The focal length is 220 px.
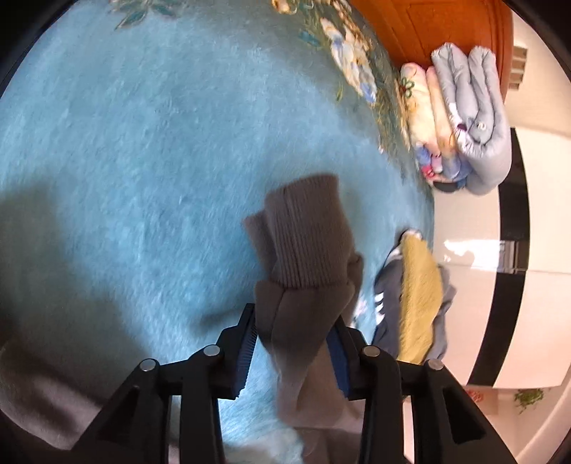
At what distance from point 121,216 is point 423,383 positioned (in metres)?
0.135

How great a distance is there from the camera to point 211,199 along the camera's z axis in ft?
0.353

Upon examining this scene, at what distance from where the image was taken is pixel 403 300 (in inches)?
12.55

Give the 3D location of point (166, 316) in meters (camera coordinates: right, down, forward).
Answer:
(-0.060, 0.031, 0.091)

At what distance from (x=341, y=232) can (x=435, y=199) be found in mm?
1632

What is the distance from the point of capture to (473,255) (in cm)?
116.8

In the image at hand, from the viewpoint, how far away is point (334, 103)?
0.206m

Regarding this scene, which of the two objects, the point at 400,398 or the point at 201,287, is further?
the point at 201,287

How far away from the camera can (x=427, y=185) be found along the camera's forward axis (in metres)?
0.927

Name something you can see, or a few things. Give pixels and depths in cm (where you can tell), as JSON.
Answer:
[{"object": "orange wooden headboard", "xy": [446, 29]}, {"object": "blue floral blanket", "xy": [143, 143], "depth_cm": 7.4}, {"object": "ribbed cuff", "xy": [307, 243], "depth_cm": 10.1}]

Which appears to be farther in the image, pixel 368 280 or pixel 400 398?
pixel 368 280

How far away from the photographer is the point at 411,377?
62 mm

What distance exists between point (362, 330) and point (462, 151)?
0.605 meters

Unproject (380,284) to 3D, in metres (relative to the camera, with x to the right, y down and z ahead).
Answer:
(0.137, 0.048, 0.305)

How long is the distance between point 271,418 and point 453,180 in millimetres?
1138

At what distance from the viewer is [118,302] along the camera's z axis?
0.072 m

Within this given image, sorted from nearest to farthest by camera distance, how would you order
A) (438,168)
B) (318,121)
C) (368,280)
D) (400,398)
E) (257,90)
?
(400,398), (257,90), (318,121), (368,280), (438,168)

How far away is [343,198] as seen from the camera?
224 millimetres
